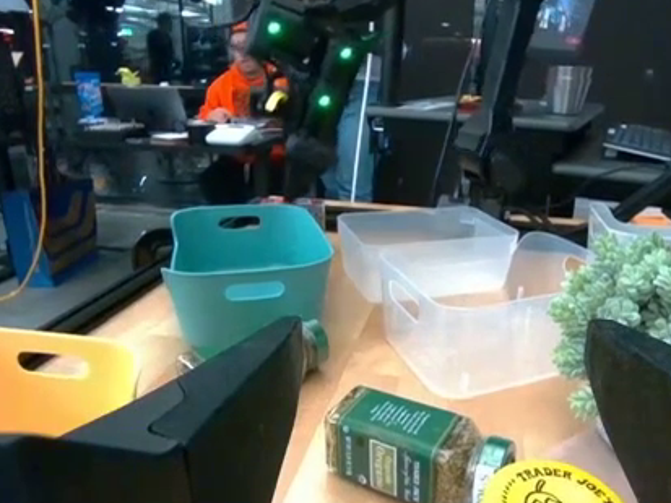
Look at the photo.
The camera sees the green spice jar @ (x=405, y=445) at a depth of 0.3 meters.
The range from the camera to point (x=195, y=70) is 3.3 meters.
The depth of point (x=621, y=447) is 0.1 meters.
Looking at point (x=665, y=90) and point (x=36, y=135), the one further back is point (x=665, y=90).
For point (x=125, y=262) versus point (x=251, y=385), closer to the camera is point (x=251, y=385).
